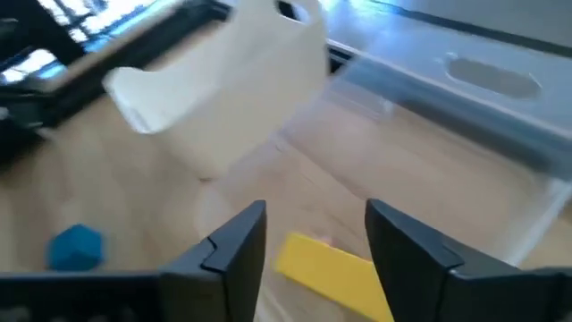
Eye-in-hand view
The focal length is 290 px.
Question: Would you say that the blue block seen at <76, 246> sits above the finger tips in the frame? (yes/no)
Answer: No.

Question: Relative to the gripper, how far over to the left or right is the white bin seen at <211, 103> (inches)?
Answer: Close to 2.9 in left.

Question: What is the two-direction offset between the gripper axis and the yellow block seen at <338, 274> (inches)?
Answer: Move 0.8 in right and 3.0 in down.

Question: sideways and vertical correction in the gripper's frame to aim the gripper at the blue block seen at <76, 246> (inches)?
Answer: It's 7.6 in left and 3.9 in down.

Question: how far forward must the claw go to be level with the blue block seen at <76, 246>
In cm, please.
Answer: Around 10.8 cm forward.

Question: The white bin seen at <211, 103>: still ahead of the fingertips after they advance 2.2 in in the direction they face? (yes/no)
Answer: Yes.

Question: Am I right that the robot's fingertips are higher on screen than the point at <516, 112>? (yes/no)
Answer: No.

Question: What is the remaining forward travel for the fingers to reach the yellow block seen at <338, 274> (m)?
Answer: 0.051 m or so.

